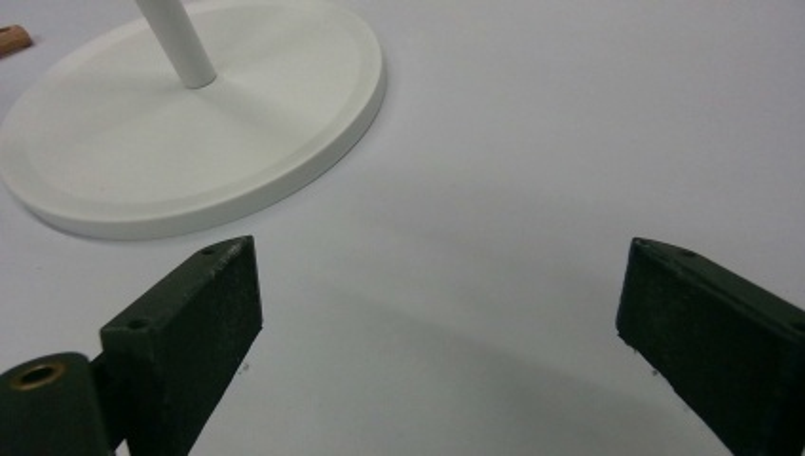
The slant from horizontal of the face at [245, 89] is 1 deg.
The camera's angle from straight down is 38 deg.
